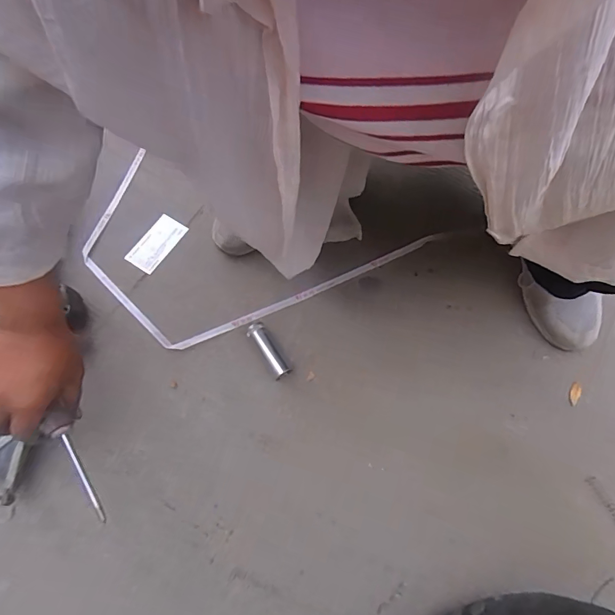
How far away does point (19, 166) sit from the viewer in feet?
0.98

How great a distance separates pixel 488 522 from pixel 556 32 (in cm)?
50.7

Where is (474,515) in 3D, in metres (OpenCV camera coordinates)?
(0.200, 0.247, 0.482)

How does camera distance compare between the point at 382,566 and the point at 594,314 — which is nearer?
the point at 382,566

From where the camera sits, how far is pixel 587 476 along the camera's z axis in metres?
0.49

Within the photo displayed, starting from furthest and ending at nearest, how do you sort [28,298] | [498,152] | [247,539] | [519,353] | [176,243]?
[176,243]
[519,353]
[247,539]
[28,298]
[498,152]

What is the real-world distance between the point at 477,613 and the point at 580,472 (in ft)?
0.73

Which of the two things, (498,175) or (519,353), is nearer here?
(498,175)

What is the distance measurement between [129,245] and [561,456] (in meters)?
0.66

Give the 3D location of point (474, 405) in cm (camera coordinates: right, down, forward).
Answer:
(22.2, 12.9, 53.4)

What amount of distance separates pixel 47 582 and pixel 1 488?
116 mm

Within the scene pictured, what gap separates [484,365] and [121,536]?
19.43 inches

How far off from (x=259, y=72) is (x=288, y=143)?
3.9cm

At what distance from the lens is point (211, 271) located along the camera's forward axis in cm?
59.7

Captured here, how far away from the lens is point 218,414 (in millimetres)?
532

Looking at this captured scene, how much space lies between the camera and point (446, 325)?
569 millimetres

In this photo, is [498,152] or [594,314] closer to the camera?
[498,152]

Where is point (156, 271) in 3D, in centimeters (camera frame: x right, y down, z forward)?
(-21.9, -5.4, 60.5)

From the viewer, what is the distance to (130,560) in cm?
47.8

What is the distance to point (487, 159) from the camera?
218 mm

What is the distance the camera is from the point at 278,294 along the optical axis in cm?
57.9

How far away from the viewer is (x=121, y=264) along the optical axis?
606 millimetres

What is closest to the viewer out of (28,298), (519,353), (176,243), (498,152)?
(498,152)
